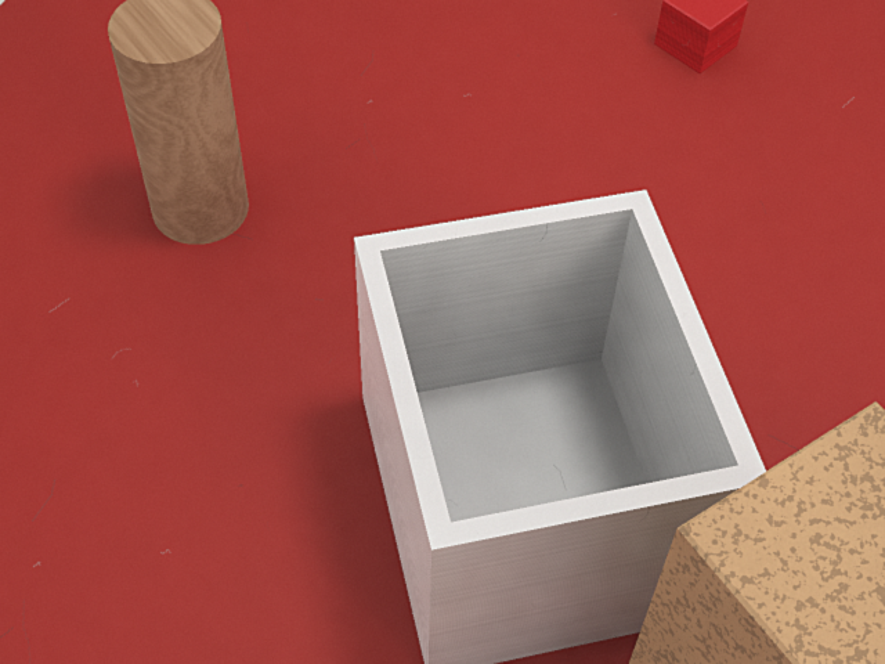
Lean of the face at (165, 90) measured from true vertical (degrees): 0
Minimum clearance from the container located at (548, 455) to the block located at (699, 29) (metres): 0.13
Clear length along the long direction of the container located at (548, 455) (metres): 0.08
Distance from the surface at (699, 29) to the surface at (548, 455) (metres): 0.18
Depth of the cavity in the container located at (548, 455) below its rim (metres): 0.07
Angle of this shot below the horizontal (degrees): 54
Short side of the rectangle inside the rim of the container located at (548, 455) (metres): 0.07
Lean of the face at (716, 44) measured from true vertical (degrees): 0
